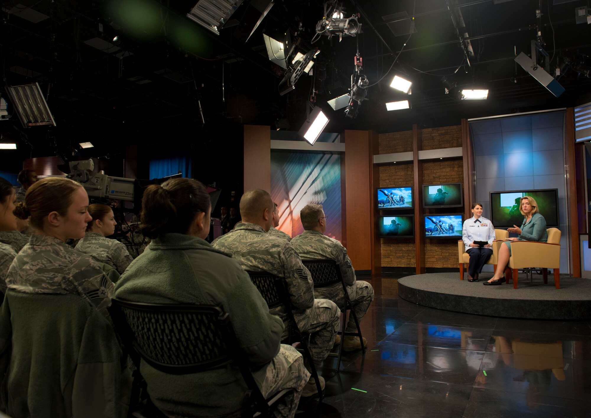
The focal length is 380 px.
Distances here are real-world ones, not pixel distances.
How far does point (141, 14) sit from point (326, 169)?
5.11m

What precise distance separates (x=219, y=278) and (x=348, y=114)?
609 centimetres

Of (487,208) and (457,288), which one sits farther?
(487,208)

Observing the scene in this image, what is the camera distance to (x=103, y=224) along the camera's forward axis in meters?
2.77

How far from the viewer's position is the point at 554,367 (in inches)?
109

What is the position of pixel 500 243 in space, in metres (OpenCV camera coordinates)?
(3.32, 0.57, 6.11)

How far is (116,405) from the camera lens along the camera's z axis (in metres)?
1.27

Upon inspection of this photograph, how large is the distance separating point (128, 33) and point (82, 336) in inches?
184

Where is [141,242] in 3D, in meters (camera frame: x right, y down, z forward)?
(-1.74, 0.39, 4.27)

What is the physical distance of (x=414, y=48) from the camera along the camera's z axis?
626 cm

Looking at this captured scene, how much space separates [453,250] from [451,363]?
6.32m

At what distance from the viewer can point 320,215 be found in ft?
9.51

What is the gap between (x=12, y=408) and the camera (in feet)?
4.31

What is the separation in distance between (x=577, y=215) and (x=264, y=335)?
8420 mm

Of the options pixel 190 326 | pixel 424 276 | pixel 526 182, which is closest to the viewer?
pixel 190 326

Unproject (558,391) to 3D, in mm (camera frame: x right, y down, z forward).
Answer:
(1632, 1135, 2334)

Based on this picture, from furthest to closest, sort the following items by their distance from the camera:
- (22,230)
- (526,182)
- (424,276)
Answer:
1. (526,182)
2. (424,276)
3. (22,230)

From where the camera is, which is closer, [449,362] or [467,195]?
[449,362]

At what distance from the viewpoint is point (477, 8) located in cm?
574

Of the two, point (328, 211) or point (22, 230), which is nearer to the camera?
point (22, 230)

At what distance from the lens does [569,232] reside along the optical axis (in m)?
7.48

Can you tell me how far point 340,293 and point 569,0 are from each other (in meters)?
5.34

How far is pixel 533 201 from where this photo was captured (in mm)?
5547
